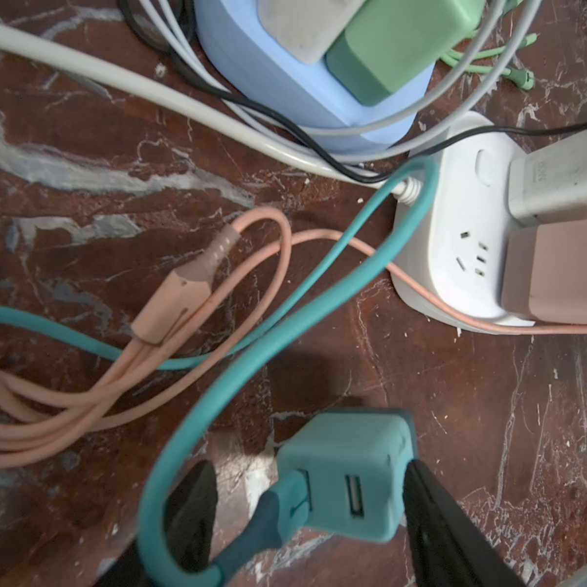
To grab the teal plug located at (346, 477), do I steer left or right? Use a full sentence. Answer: Horizontally, the teal plug located at (346, 477) is offset from the gripper to the right.
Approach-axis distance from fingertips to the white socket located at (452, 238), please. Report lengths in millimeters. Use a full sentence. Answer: The remaining forward travel before the fingers are even with the white socket located at (452, 238) is 87 mm.
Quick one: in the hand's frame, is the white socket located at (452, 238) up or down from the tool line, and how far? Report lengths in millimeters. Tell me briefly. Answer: Shift 39 mm up.
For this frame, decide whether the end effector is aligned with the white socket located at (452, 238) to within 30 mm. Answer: no
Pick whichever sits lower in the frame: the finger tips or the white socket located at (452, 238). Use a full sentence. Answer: The finger tips are lower in the frame.
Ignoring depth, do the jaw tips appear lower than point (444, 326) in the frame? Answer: Yes.
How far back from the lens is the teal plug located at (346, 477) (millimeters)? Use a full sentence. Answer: The depth at the teal plug located at (346, 477) is 101 mm.
